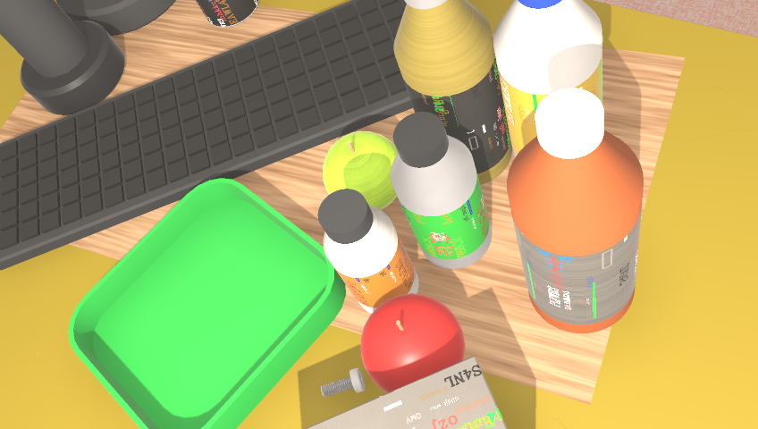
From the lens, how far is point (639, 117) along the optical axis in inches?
21.30

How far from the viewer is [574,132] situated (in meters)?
0.330

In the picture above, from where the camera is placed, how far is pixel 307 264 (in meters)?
0.547

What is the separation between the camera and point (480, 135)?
1.636 ft

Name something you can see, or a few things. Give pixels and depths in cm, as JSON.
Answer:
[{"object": "bolt", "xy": [345, 383], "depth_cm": 48.7}, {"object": "tray", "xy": [206, 311], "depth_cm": 54.9}]

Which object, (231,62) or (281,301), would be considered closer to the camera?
(281,301)

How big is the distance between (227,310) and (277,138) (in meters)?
0.143

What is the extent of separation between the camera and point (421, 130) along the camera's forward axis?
427 mm

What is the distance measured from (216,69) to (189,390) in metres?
0.280

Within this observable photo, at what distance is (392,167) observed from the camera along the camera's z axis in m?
0.460

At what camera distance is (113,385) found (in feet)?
1.691

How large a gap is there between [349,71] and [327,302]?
0.671 feet

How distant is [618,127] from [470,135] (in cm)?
12.1

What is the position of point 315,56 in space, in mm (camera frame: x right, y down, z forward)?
(-53, -132, 629)

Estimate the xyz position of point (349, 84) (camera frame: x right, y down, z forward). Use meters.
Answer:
(-0.023, -0.104, 0.604)

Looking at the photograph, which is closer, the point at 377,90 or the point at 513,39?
the point at 513,39

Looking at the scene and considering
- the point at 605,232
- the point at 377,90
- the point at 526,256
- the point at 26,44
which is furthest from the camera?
the point at 26,44

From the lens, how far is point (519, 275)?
50.4 centimetres
